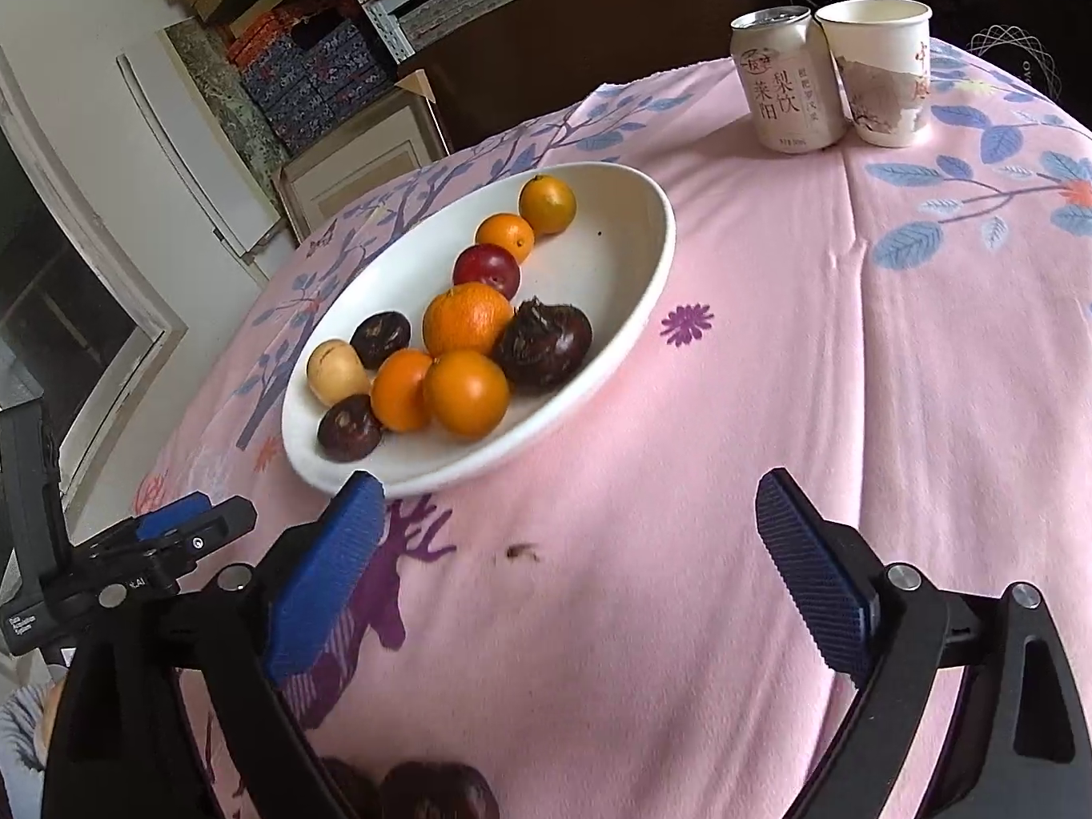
farther one between the orange located at (464,388) and the drink can located at (780,52)	The drink can.
distance camera to the white oval plate located at (607,266)	27.3 cm.
the orange located at (464,388) grasp width	3.7 cm.
